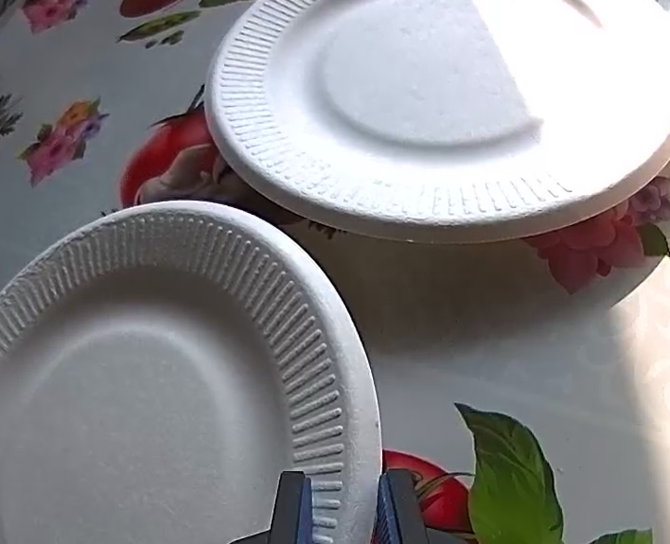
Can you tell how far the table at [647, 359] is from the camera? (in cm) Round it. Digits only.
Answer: 14
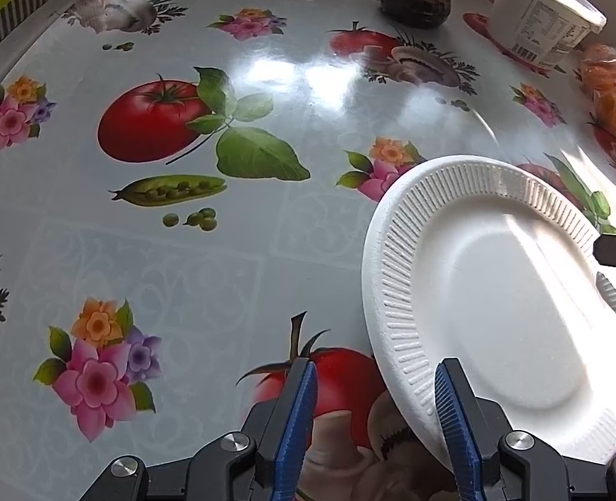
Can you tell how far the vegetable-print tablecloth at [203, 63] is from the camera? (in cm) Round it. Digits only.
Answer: 23
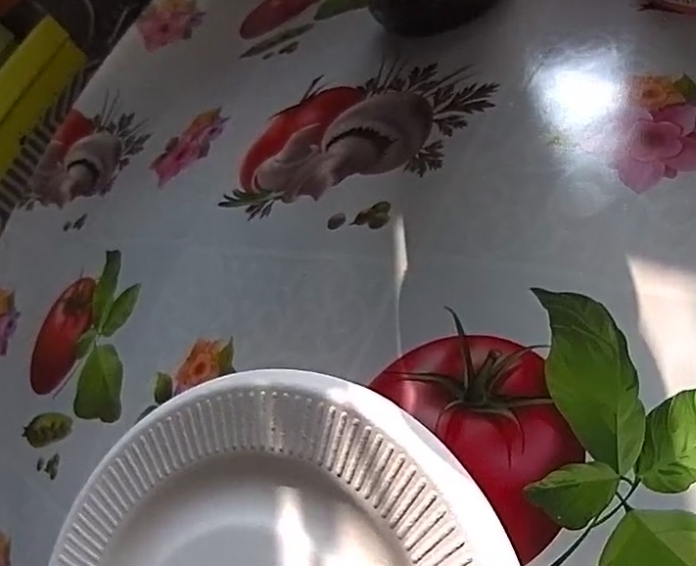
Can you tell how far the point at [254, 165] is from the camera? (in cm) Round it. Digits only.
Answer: 28
